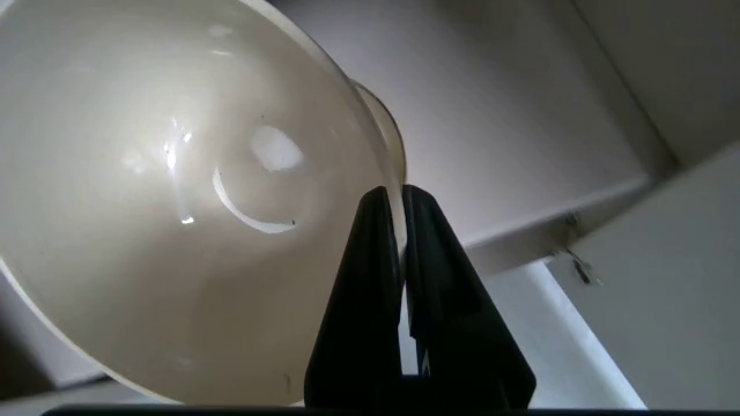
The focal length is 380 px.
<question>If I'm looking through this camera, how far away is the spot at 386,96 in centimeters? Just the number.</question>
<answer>23.5</answer>
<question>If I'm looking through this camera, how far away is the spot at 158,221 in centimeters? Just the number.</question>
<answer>17.9</answer>
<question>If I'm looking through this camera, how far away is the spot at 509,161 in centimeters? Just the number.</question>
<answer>22.2</answer>
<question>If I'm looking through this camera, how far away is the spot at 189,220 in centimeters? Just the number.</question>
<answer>18.6</answer>
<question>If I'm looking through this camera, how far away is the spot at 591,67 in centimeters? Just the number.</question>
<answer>21.8</answer>
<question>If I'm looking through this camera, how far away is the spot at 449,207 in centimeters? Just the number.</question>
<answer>22.4</answer>
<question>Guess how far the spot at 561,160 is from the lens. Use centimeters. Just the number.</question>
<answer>21.8</answer>
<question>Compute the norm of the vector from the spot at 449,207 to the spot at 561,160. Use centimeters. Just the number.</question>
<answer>6.9</answer>
